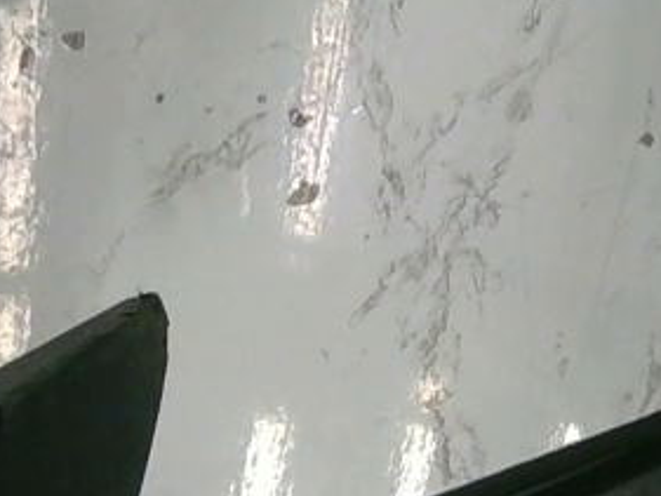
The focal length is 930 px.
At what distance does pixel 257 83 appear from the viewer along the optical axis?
0.260 metres

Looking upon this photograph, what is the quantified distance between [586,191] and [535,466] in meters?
0.141

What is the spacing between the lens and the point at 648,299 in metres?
0.432

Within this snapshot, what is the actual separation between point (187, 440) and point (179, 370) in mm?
27

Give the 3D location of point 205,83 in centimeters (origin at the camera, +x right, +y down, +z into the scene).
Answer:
(-3.3, -4.5, 25.1)

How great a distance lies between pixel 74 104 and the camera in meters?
0.232

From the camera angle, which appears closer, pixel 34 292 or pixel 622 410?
pixel 34 292

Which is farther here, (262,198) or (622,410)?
(622,410)

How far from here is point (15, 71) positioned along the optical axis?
22.1 cm

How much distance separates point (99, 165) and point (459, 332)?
0.546 feet

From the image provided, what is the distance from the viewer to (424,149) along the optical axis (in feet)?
1.007

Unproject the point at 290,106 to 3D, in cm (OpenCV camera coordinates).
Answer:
(-1.1, -4.1, 26.9)

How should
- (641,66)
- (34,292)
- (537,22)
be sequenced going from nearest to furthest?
(34,292), (537,22), (641,66)

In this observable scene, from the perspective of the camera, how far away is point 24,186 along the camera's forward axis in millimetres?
234

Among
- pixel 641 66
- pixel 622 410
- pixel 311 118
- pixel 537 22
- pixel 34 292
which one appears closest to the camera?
pixel 34 292

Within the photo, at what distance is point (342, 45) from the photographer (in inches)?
10.66

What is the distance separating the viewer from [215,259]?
10.84 inches

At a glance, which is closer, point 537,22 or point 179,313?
point 179,313

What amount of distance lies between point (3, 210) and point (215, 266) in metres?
0.064

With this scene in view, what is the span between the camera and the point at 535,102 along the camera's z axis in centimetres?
33.0

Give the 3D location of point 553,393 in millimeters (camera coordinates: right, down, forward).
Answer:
(102, 66, 413)

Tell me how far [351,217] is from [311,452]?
90 mm

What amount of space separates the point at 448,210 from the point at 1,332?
0.153 m
